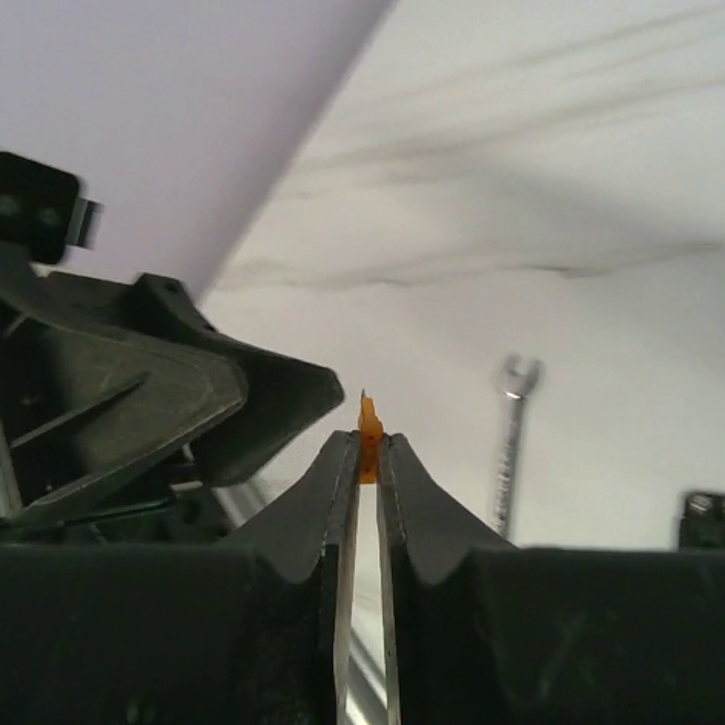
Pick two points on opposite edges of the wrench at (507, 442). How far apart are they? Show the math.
Actual span ≈ 10.1 cm
Edges: (493, 518), (523, 361)
Span in pixels = √((523 − 493)² + (518 − 361)²) = 160 px
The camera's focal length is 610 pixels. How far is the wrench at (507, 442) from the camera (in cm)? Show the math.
Distance from the camera = focal length × actual span / span in pixels = 610 × 10.1 / 160 = 38.5 cm
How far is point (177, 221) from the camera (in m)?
0.69
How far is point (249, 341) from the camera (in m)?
0.60
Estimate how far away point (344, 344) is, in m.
0.51
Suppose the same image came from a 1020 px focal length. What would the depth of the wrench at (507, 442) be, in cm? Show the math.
Distance from the camera = focal length × actual span / span in pixels = 1020 × 10.1 / 160 = 64.4 cm
